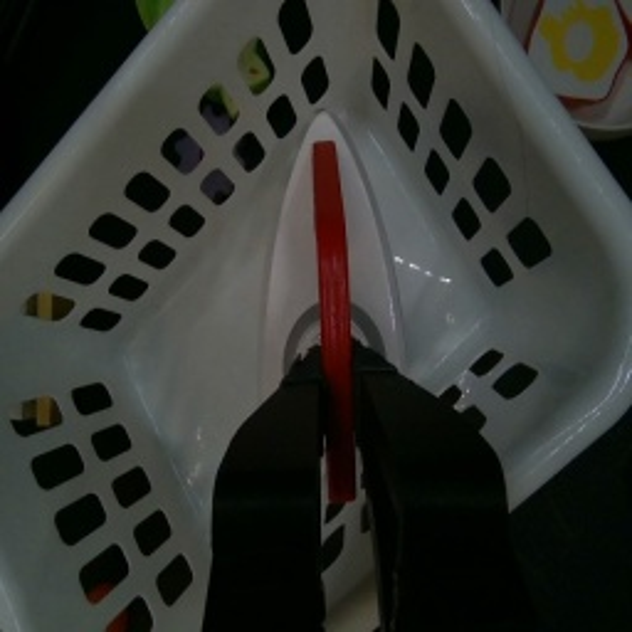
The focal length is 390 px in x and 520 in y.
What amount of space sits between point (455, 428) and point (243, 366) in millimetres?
202

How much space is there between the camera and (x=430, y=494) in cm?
7.1

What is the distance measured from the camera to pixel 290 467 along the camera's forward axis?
75 millimetres

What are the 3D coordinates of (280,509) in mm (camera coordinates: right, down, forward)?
(-7, 27, 70)

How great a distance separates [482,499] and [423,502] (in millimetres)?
11

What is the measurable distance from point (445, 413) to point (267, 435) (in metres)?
0.040

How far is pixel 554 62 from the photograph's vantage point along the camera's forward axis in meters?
0.229

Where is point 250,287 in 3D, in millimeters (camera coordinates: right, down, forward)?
(-46, -14, 267)

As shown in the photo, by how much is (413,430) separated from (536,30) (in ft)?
0.772

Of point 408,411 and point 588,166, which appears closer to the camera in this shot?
point 408,411

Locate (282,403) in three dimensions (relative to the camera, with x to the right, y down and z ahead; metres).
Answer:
(-0.009, 0.017, 0.098)

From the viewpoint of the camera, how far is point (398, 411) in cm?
9.1

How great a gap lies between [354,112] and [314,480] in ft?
0.720

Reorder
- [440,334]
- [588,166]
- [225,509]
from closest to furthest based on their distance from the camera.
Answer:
1. [225,509]
2. [588,166]
3. [440,334]

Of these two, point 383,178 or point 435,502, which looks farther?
point 383,178

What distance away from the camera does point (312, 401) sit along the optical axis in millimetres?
99

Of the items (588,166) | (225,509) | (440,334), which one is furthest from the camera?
(440,334)

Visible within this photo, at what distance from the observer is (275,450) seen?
7.9 centimetres

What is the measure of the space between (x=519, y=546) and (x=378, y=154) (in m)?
0.209

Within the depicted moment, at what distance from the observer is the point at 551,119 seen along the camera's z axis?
0.129 meters

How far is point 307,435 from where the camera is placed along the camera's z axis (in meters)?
0.084

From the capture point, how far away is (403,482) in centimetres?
7.2
